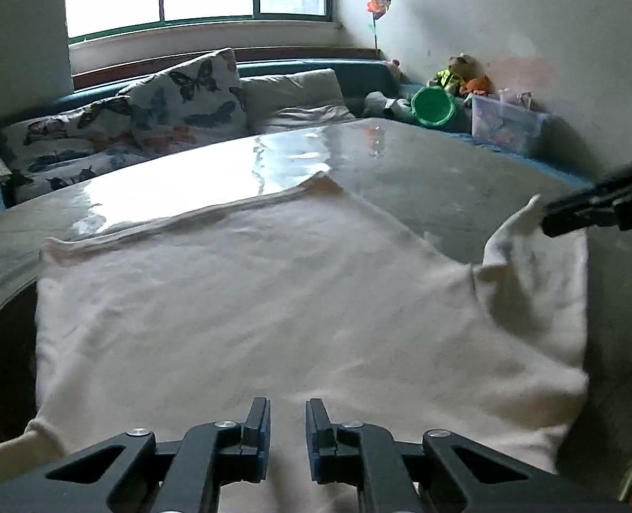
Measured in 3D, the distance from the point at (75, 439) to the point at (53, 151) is 165.9 cm.
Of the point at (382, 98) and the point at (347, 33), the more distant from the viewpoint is the point at (347, 33).
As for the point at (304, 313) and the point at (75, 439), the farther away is the point at (304, 313).
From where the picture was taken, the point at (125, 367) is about 19.4 cm away.
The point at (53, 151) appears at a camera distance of 137.2 cm.
